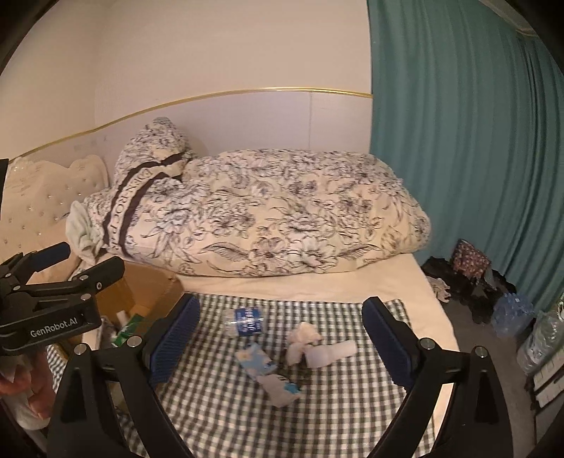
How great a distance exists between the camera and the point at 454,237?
1.312 m

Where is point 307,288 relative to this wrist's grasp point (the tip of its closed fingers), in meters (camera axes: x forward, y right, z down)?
(0.418, 0.066, 0.096)

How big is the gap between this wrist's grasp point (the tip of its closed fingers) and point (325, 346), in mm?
297

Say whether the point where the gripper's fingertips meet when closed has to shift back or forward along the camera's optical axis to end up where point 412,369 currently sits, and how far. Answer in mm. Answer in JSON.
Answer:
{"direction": "back", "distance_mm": 70}

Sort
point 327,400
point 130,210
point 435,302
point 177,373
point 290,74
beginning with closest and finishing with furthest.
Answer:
point 327,400 < point 177,373 < point 435,302 < point 130,210 < point 290,74

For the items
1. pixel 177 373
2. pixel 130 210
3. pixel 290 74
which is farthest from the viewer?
pixel 290 74

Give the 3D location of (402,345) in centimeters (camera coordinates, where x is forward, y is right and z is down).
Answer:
(6.9, 4.8, 4.3)

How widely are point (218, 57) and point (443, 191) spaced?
1624 millimetres

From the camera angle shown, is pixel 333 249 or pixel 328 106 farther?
pixel 328 106

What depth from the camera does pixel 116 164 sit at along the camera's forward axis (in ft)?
2.451

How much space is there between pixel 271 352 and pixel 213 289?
0.244 meters

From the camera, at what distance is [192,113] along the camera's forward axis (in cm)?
107.8

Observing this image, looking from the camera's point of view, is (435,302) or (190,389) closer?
(190,389)

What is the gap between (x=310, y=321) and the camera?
45.0cm

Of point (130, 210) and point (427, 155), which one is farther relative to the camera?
point (427, 155)

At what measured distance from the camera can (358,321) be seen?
0.437 metres

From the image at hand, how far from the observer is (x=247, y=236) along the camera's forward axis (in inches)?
22.33

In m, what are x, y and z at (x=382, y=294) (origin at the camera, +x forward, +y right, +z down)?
(0.498, 0.255, 0.146)

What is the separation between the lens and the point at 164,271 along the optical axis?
38.0cm

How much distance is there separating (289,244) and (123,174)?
0.649 metres

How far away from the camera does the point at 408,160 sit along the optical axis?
3.568 feet

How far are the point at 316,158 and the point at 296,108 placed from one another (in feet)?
1.498

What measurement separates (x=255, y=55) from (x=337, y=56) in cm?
43.7

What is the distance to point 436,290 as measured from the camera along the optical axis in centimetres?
120.5

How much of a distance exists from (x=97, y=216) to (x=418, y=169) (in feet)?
5.302

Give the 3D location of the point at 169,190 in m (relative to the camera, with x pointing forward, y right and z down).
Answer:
(0.627, -0.360, -0.149)

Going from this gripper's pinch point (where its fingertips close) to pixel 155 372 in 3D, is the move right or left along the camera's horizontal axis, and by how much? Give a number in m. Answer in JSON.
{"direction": "left", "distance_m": 0.048}
